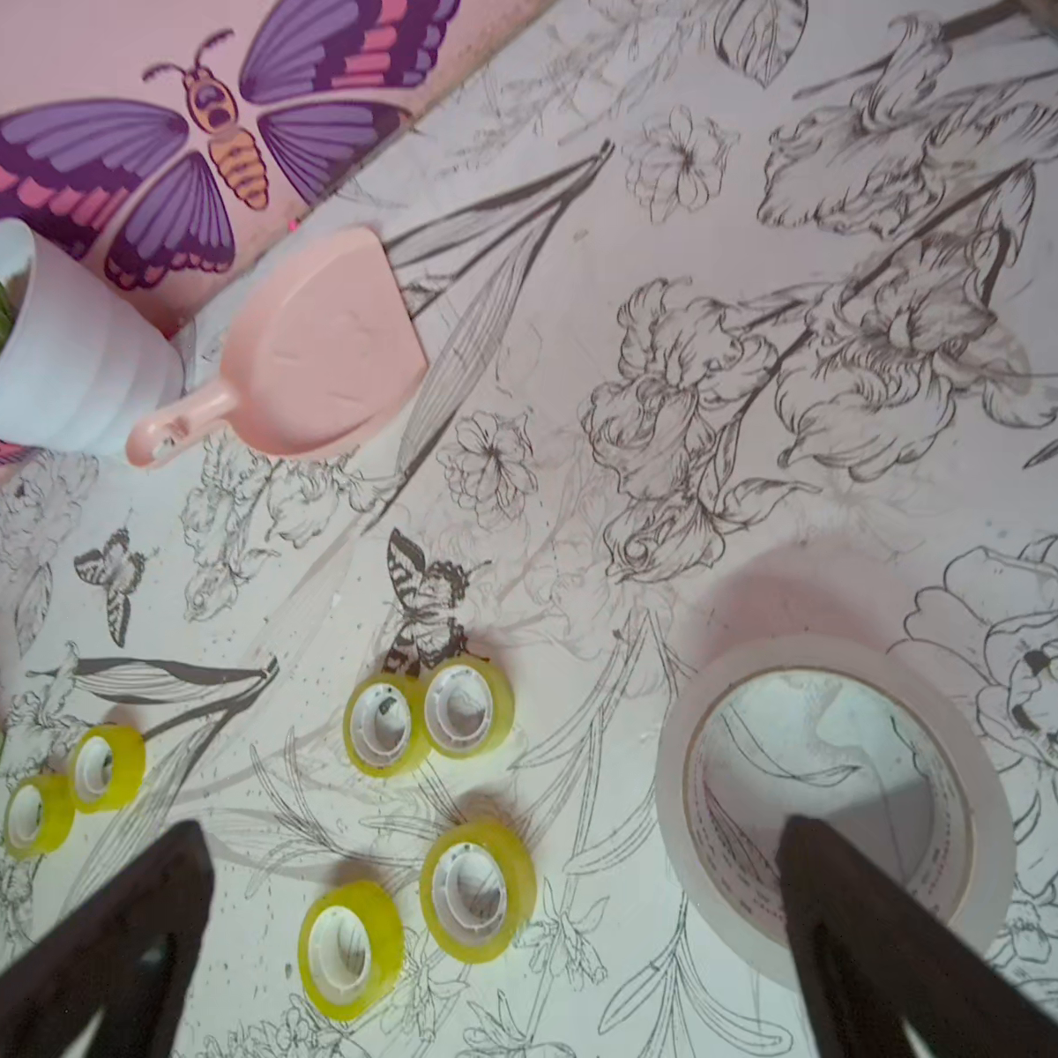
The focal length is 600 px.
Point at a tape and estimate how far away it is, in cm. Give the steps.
Location: (480, 872)
Endpoints: (430, 853), (522, 925)
Size in pixels = √((522 - 430)² + (925 - 853)²) = 117 px
Real size ≈ 4.8 cm
Distance from the camera = focal length × real size / size in pixels = 600 × 4.8 / 117 = 24.6 cm
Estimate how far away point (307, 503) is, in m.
0.368
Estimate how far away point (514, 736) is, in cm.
27.9
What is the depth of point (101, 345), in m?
0.386
